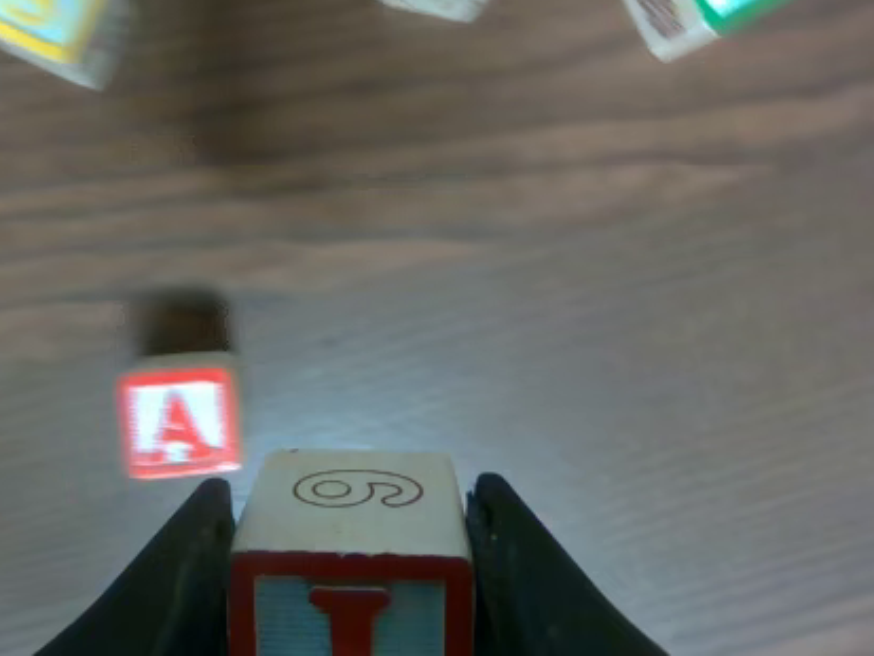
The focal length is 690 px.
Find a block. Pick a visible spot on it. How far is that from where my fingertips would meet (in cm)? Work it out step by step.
Where the fingertips would meet: at (330, 519), depth ≈ 9.5 cm
Block: at (354, 561), depth ≈ 7.8 cm
Ahead = object depth - fingertip depth = 7.8 - 9.5 = -1.7 cm
Right of the fingertips ≈ 0.3 cm
Down from the fingertips ≈ -0.1 cm
Total distance = sqrt(ahead^2 + right^2 + down^2) = sqrt((-1.7)^2 + 0.3^2 + (-0.1)^2) = 1.7 cm
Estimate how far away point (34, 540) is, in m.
0.214
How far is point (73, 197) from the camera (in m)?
0.212
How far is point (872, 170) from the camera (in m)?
0.234
